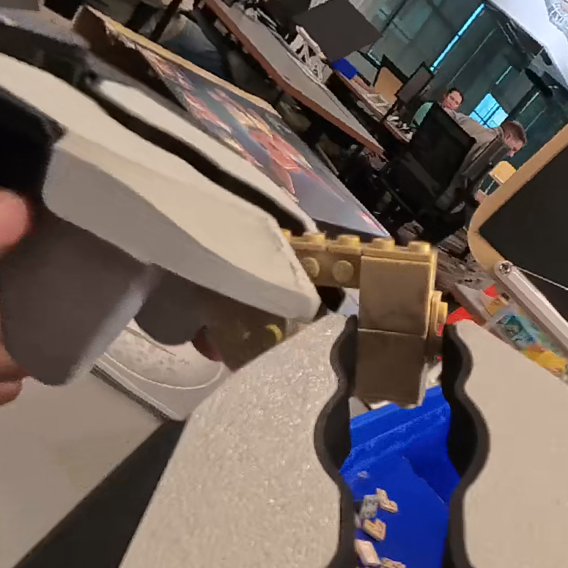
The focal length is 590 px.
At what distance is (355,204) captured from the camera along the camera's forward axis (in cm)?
72.8

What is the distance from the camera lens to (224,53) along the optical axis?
271.2 cm

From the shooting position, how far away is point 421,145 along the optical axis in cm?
405.4

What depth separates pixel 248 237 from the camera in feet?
0.416

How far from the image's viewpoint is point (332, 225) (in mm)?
609
